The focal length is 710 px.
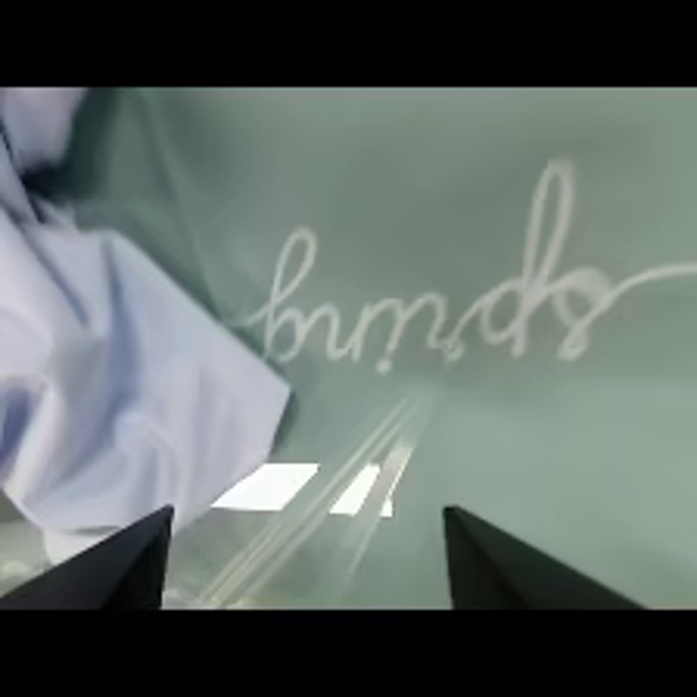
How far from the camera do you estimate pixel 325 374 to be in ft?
0.715

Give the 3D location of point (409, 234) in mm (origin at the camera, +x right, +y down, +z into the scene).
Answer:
(27, -39, 183)

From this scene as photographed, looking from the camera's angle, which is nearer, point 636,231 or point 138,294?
point 636,231

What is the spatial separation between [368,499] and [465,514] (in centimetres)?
5.0

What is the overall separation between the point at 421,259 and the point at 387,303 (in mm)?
17

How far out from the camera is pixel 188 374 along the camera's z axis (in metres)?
0.239

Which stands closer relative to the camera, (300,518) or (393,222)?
(393,222)

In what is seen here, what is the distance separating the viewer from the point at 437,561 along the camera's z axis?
0.230 metres

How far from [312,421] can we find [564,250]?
0.313 ft

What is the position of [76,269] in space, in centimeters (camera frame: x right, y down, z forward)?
(-7.5, -3.9, 23.7)

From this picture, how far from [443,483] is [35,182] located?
16.6cm

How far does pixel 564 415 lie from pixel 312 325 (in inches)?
2.94

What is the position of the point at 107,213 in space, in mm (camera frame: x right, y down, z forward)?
(-63, -56, 231)

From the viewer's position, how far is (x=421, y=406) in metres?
0.206

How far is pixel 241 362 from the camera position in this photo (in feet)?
0.751

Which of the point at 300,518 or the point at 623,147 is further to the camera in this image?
the point at 300,518

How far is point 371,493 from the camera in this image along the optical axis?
0.230 meters

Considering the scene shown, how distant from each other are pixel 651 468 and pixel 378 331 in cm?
7.9

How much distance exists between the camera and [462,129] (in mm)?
166

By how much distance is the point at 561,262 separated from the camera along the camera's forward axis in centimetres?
16.8

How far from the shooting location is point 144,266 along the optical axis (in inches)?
9.09
